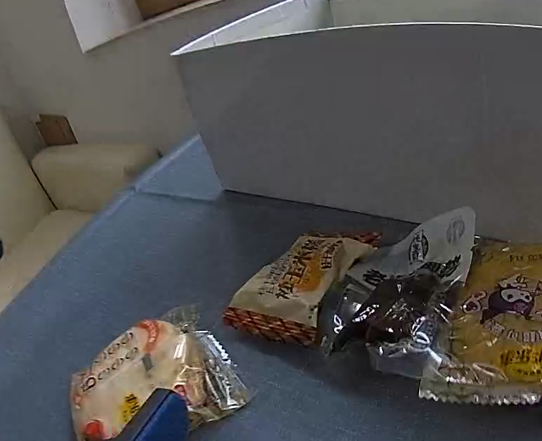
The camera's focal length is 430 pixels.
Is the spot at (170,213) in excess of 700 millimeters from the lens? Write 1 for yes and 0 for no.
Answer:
0
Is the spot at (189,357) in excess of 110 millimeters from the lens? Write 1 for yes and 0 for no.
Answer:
1
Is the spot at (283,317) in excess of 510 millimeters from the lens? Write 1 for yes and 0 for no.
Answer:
0
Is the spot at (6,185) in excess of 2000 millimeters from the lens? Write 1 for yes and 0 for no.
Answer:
0
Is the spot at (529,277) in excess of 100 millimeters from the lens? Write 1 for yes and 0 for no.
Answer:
1
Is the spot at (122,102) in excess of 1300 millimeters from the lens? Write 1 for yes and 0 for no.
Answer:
0
